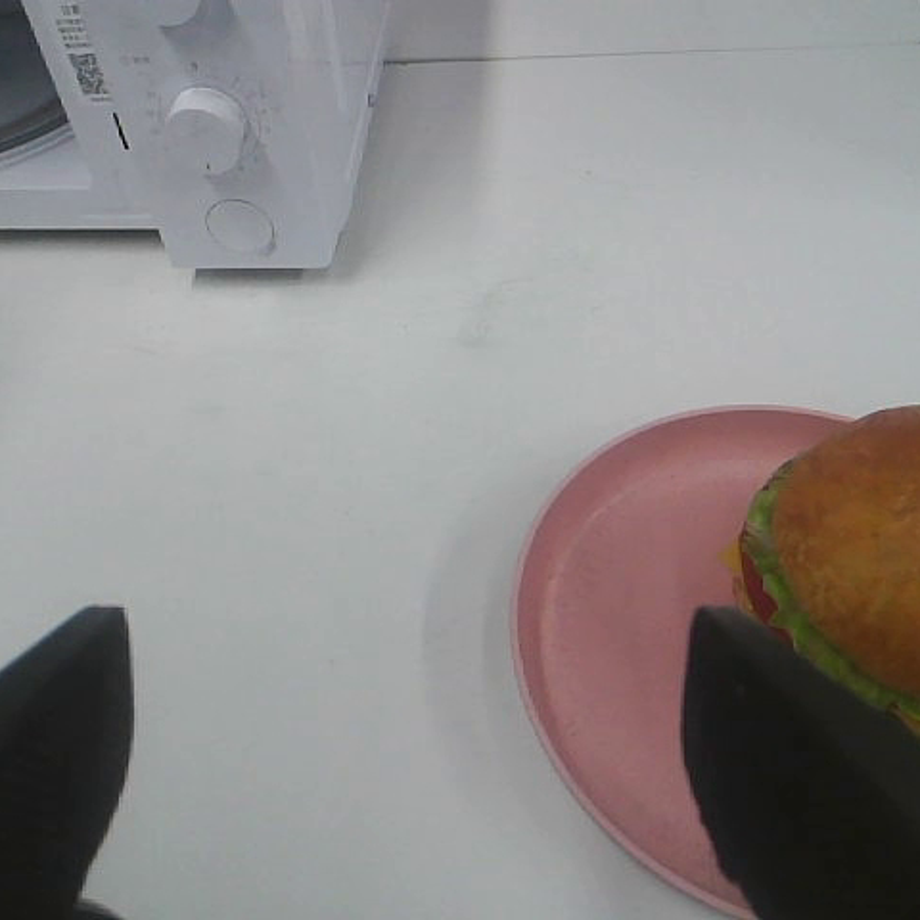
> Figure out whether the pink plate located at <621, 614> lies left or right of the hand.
right
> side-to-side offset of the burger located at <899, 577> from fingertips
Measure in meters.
right by 0.14
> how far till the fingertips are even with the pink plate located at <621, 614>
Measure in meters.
0.23
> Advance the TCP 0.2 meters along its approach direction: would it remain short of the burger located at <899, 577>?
No.
